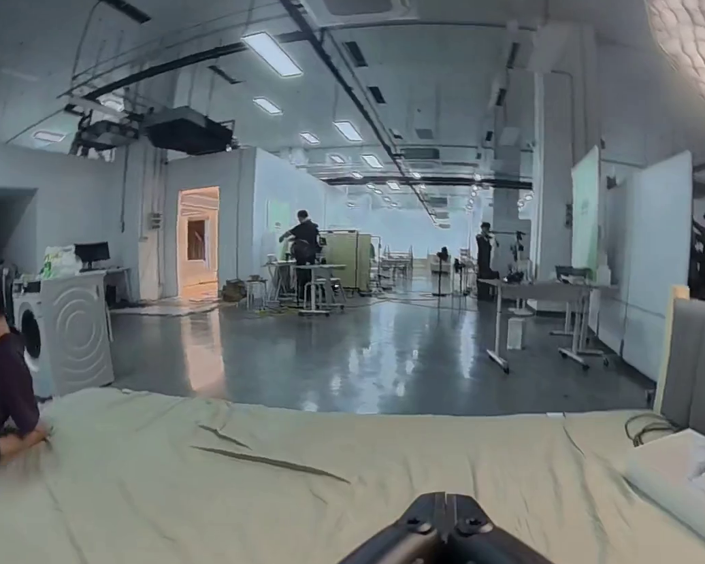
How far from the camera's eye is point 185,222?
25.407 feet

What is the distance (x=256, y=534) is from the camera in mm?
527

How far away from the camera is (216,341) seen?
423.3 centimetres

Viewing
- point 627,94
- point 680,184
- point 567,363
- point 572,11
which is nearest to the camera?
point 680,184

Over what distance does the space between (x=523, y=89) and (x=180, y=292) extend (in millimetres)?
7570

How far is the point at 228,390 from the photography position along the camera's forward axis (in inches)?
104.31

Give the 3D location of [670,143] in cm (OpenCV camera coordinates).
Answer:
(527.1, -269.0, 490.8)

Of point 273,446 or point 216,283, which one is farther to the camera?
point 216,283

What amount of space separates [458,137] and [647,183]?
5454mm

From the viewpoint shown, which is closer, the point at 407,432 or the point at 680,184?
the point at 407,432

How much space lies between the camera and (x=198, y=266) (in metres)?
7.844

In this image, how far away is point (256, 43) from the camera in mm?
4071

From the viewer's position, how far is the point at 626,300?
2.950 m

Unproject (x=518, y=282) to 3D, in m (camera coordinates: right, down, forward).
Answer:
(1.335, -0.021, 2.938)

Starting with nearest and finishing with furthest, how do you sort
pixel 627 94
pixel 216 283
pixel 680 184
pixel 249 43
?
pixel 680 184, pixel 249 43, pixel 627 94, pixel 216 283

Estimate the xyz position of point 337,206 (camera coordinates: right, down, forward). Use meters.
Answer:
(-0.326, -1.467, 7.541)

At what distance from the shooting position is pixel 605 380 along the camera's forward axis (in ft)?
8.284

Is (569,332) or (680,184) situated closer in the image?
(680,184)

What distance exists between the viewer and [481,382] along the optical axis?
2.696 metres

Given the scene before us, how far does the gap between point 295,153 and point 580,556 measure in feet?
27.503

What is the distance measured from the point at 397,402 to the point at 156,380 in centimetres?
192.8

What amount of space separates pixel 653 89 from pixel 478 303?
5.141 metres

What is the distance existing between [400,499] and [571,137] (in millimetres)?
6227
